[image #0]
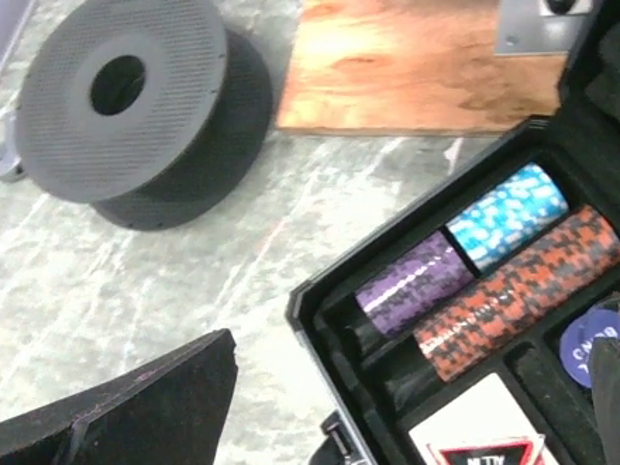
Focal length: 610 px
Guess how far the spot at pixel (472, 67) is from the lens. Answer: 0.446 m
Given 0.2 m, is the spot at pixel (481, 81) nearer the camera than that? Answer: no
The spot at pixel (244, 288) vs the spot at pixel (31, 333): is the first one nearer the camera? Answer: yes
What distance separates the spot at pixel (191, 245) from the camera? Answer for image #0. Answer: 0.525 m
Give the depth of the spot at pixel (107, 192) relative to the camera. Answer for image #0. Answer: 0.488 m
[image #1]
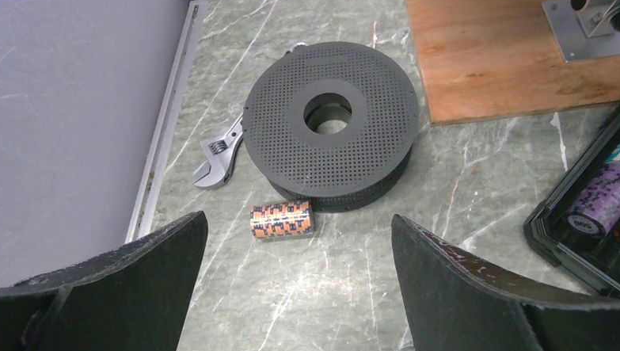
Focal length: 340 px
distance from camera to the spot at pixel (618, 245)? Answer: 0.336 m
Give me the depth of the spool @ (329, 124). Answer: 0.448 m
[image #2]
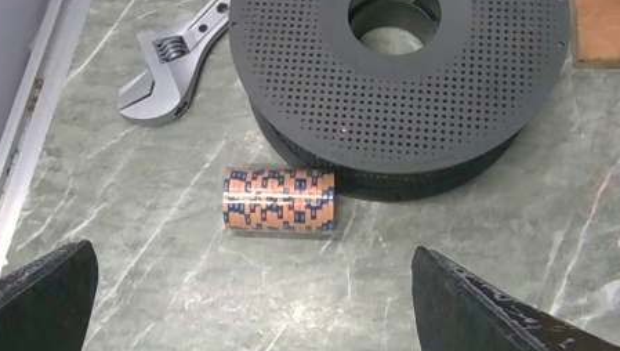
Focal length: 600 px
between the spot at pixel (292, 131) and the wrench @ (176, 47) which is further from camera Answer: the wrench @ (176, 47)
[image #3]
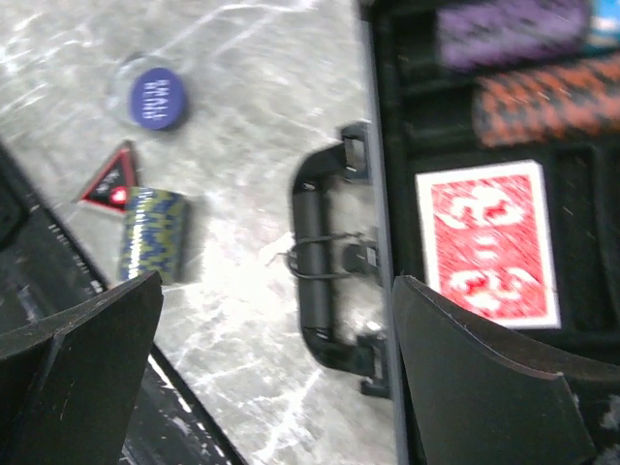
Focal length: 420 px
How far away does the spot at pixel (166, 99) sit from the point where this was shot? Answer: 0.310 m
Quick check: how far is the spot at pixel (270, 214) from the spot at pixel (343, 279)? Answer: 0.069 m
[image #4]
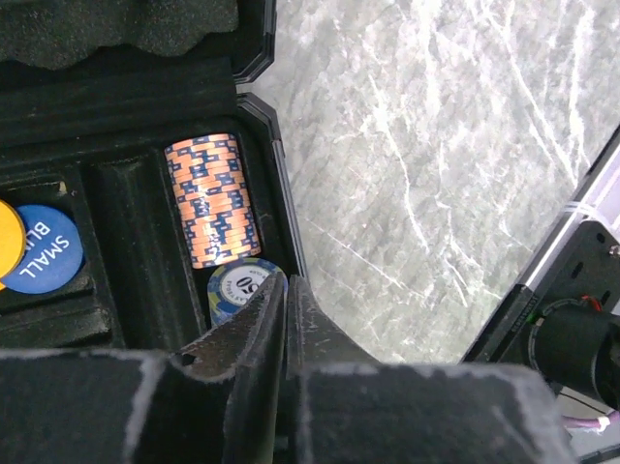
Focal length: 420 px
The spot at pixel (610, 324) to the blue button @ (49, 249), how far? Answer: 0.340 m
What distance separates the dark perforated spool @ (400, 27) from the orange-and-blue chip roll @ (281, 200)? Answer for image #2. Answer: 0.156 m
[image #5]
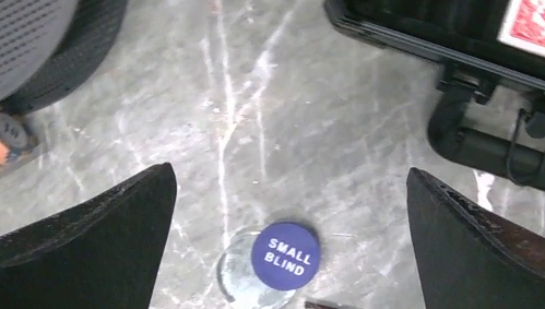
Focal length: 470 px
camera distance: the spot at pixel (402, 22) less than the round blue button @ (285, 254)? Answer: yes
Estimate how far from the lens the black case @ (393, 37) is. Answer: 0.271 m
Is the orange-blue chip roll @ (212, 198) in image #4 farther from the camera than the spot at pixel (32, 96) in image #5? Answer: no
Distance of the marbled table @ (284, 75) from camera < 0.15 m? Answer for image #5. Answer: no
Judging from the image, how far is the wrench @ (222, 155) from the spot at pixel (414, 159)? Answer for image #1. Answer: 0.246 m
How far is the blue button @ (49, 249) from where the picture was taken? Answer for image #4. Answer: 0.225 m
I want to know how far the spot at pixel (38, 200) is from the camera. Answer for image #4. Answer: 0.228 m
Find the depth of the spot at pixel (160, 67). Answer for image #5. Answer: 0.337 m
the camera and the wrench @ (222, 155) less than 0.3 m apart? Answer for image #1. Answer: no
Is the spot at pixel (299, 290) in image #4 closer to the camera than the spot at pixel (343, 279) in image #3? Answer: yes
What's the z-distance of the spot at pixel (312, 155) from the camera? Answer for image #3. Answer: 0.272 m
